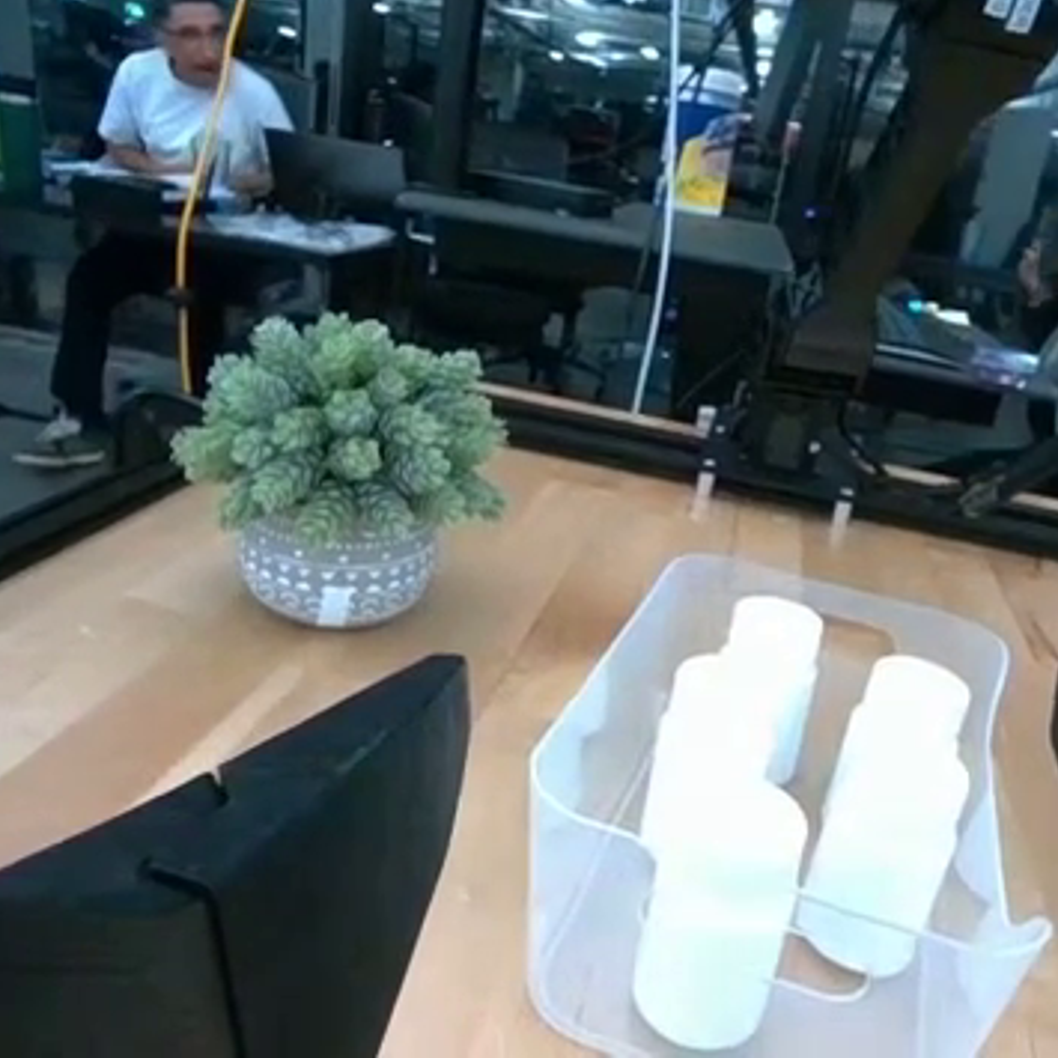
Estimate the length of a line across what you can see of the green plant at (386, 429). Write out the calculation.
Real size ≈ 13.6 cm
Edge pixels: (195, 429), (502, 429)
Size in the image = 502 - 195 = 307 px
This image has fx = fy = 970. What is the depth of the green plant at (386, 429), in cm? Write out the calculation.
Depth = focal length * real size / size in the image = 970 * 13.6 / 307 = 43.0 cm
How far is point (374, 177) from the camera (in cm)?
218.7
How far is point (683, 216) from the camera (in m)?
1.310
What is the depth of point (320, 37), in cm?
254.6
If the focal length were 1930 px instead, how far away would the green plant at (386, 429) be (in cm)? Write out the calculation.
Depth = focal length * real size / size in the image = 1930 * 13.6 / 307 = 85.5 cm
